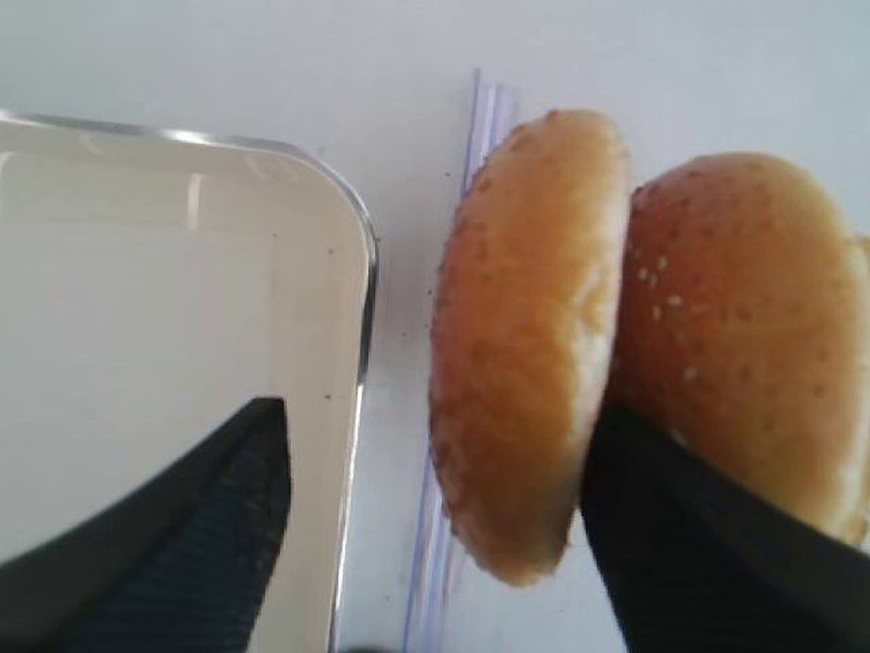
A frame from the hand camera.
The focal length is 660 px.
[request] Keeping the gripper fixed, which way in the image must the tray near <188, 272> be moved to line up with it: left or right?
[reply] right
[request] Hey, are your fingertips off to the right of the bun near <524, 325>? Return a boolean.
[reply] false
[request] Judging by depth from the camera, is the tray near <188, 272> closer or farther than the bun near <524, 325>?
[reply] farther
